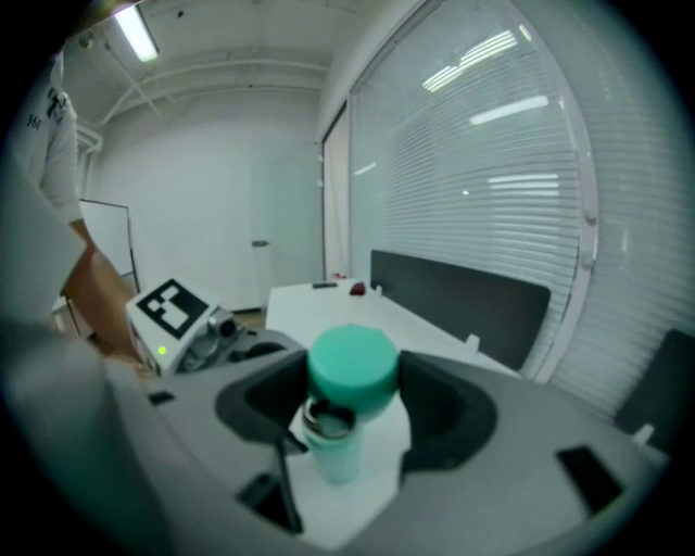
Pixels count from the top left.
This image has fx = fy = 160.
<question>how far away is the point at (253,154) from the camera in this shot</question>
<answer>63.5 inches</answer>
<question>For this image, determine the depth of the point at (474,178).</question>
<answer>15.4 inches</answer>
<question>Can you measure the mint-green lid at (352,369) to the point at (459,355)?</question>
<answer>19.7 inches</answer>
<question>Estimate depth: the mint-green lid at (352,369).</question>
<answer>3.1 inches</answer>
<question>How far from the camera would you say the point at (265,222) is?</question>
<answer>72.8 inches</answer>
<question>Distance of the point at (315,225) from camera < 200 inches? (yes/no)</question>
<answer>Yes</answer>
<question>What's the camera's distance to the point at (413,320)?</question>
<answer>24.5 inches</answer>
